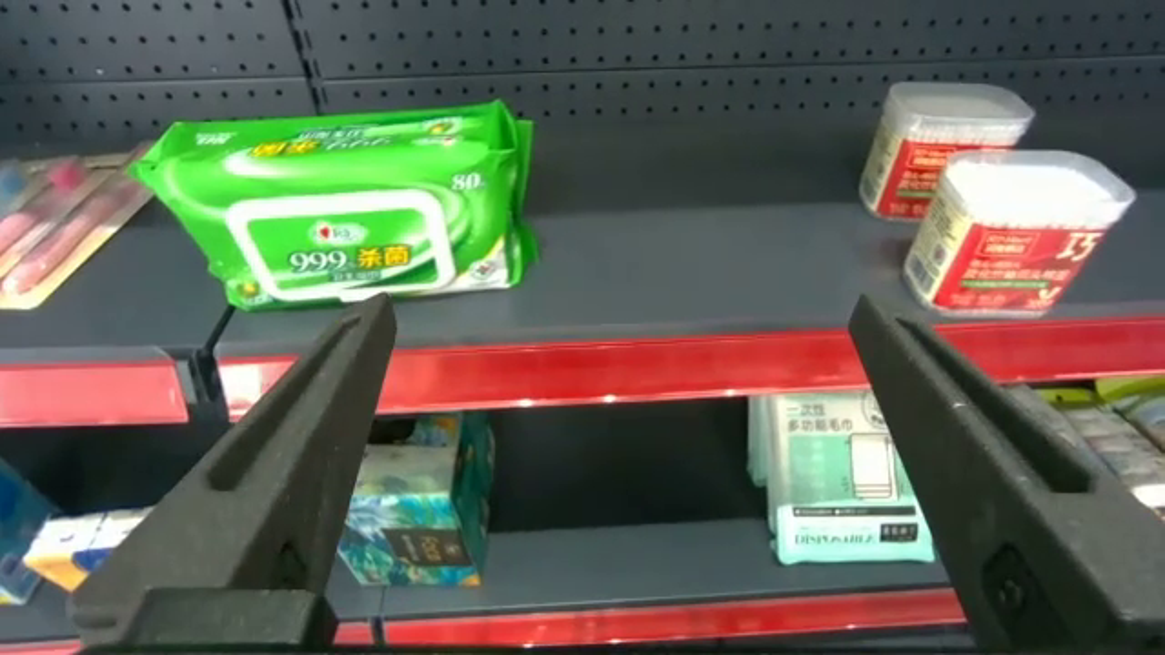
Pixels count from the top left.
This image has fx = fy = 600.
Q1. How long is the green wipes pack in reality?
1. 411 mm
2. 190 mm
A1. 2.

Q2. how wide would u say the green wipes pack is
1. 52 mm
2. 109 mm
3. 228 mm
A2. 2.

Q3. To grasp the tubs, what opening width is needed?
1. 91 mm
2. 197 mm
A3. 1.

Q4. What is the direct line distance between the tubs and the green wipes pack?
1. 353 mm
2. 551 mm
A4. 1.

